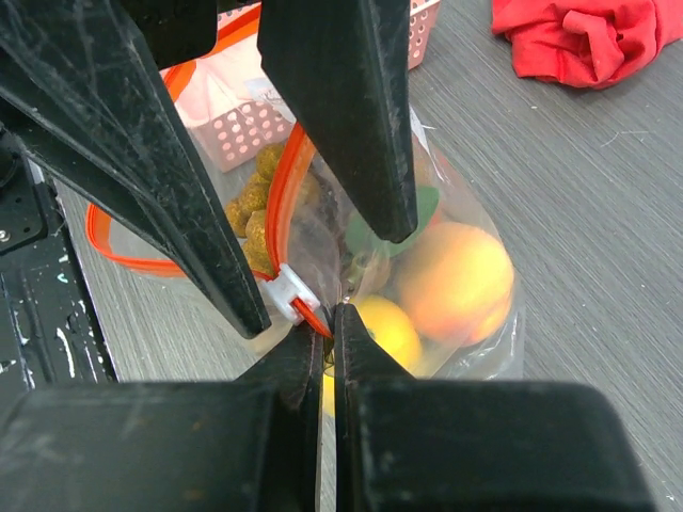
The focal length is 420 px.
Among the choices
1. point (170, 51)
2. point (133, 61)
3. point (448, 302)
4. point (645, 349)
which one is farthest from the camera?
point (645, 349)

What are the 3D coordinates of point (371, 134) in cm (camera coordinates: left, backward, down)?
(-0.9, -9.9, -3.0)

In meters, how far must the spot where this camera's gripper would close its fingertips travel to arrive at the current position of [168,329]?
0.267

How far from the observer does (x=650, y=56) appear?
40.4cm

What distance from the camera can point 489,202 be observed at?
0.407 meters

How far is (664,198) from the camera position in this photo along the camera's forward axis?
400 millimetres

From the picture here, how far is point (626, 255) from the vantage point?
37.7 centimetres

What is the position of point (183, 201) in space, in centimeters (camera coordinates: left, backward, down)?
(2.9, -7.9, -1.1)

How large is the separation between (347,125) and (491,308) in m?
0.181

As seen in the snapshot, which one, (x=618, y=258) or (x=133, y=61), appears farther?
(x=618, y=258)

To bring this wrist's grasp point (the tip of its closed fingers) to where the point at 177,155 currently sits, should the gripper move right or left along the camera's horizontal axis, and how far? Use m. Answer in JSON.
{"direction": "left", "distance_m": 0.026}

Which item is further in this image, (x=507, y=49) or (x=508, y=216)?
(x=507, y=49)

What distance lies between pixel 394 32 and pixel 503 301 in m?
0.200

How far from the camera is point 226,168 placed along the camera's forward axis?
0.428m

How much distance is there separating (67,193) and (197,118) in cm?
18.4

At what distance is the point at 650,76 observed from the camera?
1.527 feet

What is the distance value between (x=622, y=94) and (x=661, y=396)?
1.060 ft

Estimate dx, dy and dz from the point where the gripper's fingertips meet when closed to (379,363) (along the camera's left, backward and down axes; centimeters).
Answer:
(-1.2, 5.9, 0.4)

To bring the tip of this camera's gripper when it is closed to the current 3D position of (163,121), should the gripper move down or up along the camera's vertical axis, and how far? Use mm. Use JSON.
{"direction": "up", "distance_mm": 42}

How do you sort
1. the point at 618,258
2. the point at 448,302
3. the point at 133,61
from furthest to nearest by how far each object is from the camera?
the point at 618,258
the point at 448,302
the point at 133,61

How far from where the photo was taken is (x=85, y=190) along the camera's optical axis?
0.340 feet

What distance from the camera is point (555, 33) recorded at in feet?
1.441

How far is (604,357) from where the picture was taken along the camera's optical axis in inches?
13.42

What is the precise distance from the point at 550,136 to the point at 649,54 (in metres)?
0.109

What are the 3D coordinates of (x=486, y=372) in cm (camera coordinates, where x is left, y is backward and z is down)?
(-11.9, -33.0, 8.9)

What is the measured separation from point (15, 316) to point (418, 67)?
1.604 feet

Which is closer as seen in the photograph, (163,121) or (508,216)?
(163,121)
